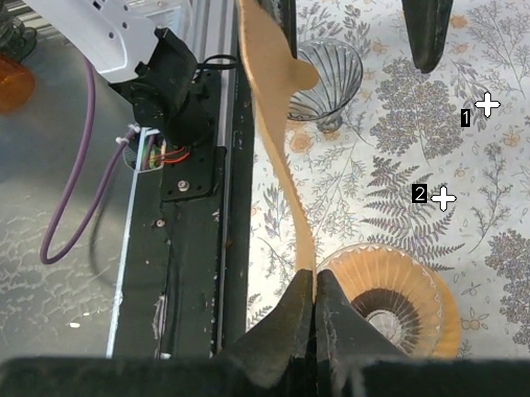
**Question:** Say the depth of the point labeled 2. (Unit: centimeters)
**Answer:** 46.5

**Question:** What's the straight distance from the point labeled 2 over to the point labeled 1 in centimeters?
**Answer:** 12.8

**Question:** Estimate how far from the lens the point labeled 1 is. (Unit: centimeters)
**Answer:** 49.6

